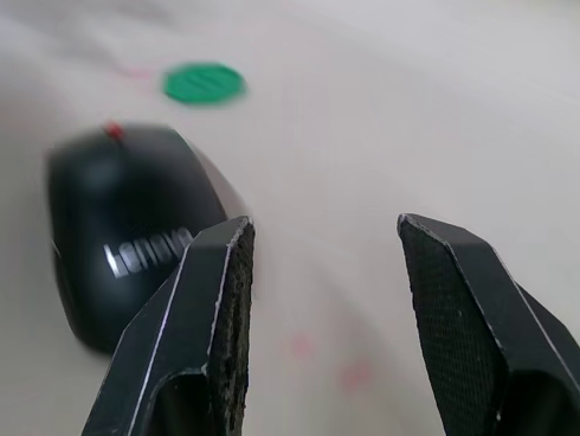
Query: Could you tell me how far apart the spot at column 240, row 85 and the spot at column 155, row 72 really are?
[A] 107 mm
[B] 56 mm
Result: B
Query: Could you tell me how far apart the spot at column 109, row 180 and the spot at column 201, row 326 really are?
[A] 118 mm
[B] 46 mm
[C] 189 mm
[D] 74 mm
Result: A
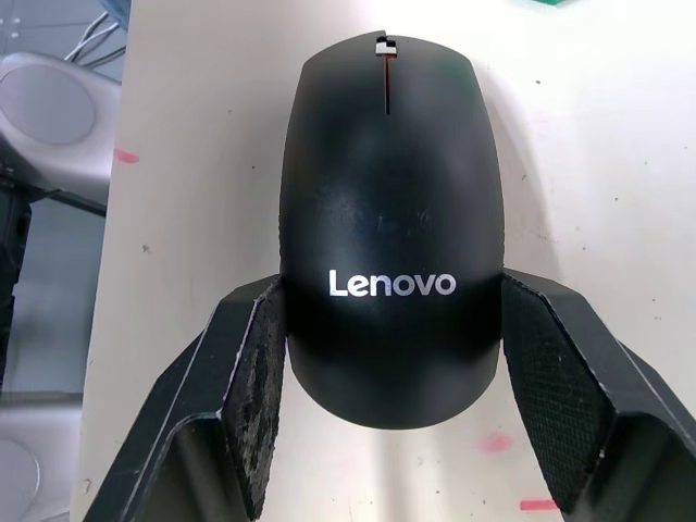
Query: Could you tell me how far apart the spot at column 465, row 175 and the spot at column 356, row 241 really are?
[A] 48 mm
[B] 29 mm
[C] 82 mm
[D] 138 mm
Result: B
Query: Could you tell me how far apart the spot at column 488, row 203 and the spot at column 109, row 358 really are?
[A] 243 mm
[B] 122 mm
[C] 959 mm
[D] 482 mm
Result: B
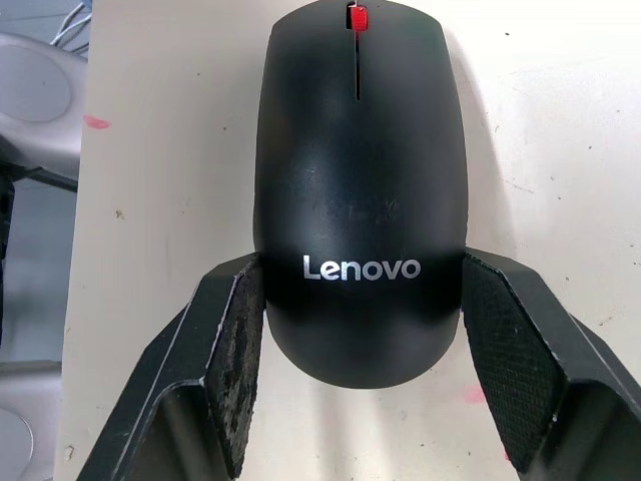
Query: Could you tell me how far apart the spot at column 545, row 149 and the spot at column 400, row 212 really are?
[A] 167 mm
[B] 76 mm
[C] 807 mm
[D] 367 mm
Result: B
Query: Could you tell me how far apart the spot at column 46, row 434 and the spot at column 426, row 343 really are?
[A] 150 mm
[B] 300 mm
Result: B
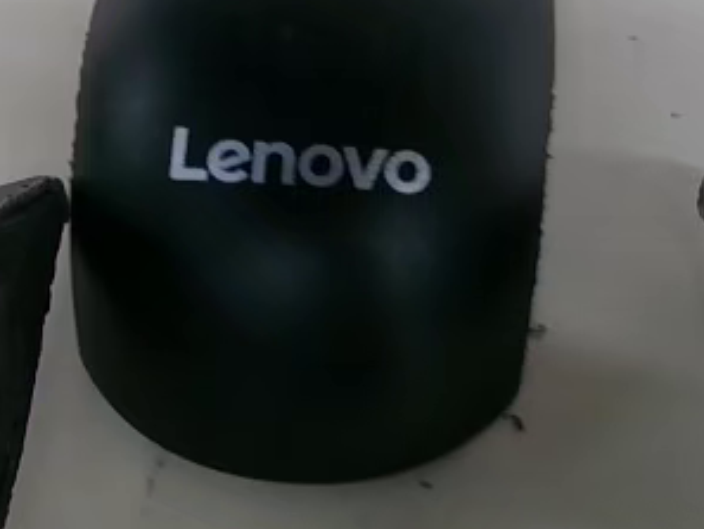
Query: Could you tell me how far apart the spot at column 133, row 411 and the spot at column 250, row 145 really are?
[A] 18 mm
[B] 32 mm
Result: B
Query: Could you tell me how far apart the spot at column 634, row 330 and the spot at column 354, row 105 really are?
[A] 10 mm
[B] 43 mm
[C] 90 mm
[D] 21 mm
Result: B
